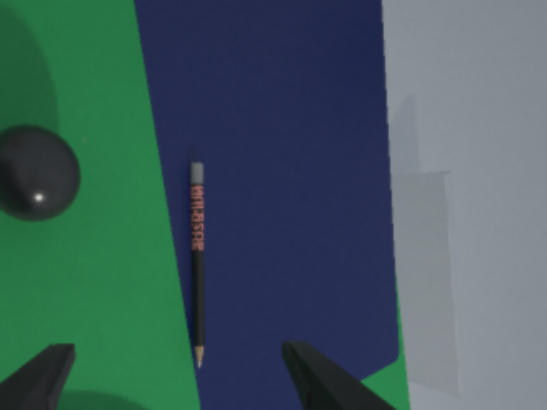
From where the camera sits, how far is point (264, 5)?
0.295 m

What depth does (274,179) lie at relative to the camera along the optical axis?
29.9cm

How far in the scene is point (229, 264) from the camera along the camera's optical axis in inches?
10.71

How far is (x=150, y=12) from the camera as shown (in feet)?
0.788

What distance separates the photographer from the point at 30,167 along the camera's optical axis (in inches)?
6.12

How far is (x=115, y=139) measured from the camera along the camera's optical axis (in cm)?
22.3

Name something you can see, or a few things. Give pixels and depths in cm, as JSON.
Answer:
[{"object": "pen", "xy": [197, 257], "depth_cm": 24.8}, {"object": "ball", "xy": [30, 172], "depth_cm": 15.5}]

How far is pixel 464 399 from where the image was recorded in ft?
7.932

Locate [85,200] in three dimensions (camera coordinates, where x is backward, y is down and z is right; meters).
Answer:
(-0.210, -0.003, -0.100)

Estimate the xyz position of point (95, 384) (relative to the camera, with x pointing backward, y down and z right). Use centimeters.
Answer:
(-20.8, 10.0, -9.9)

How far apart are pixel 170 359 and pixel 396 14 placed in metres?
1.969

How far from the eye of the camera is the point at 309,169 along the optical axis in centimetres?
32.2
